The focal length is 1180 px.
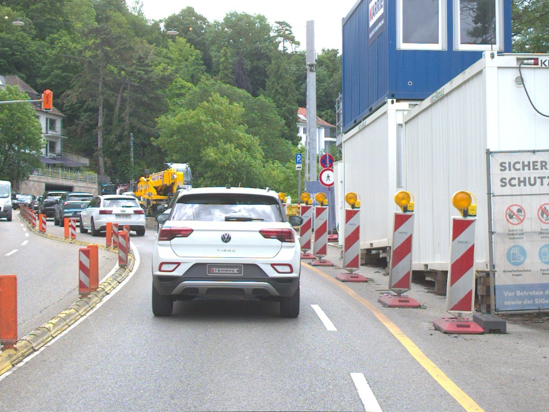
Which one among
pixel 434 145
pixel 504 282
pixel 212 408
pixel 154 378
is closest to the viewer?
pixel 212 408

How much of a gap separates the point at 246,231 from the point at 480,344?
112 inches

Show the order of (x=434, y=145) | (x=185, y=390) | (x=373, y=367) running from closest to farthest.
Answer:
1. (x=185, y=390)
2. (x=373, y=367)
3. (x=434, y=145)

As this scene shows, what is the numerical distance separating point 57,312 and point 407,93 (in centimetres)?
1001

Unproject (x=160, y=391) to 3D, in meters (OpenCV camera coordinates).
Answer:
(-0.87, 1.40, 8.95)

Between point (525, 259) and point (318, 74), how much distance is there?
39286 mm

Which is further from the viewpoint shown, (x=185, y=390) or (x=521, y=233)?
(x=521, y=233)

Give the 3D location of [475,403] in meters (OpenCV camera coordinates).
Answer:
(1.47, 1.44, 8.63)

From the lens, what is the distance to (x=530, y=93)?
15066 mm

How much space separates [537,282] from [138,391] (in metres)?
5.69

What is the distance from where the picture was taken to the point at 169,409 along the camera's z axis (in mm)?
8264

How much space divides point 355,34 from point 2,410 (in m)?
21.2

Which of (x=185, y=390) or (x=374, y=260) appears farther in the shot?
(x=374, y=260)

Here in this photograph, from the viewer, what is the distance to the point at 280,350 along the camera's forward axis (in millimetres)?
11389

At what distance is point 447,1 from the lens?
2631cm

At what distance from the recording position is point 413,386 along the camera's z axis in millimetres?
9373

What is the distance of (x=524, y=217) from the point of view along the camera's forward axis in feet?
42.6

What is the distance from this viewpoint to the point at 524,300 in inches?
512

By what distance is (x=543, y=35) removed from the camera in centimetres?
2792

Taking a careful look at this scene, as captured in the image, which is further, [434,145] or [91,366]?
[434,145]

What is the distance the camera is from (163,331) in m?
12.7

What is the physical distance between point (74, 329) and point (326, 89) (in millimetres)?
39860

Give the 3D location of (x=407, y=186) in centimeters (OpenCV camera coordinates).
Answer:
(254, -37, 2244)
